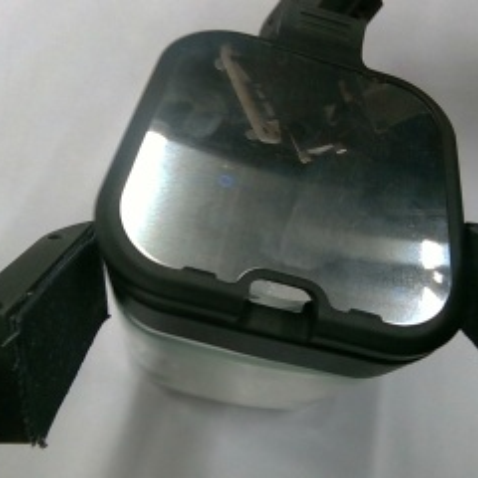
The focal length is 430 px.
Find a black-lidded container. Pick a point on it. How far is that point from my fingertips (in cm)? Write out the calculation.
Where the fingertips would meet: pixel (273, 246), depth ≈ 11.2 cm
Black-lidded container: pixel (279, 222), depth ≈ 7.7 cm
Ahead = object depth − fingertip depth = 7.7 − 11.2 = -3.5 cm
Right of the fingertips ≈ -0.2 cm
Down from the fingertips ≈ -0.5 cm
Straight-line distance = √(ahead² + right² + down²) = √((-3.5)² + (-0.2)² + (-0.5)²) = 3.5 cm
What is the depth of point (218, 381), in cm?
12.1
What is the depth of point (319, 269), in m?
0.073
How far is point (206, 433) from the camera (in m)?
0.145
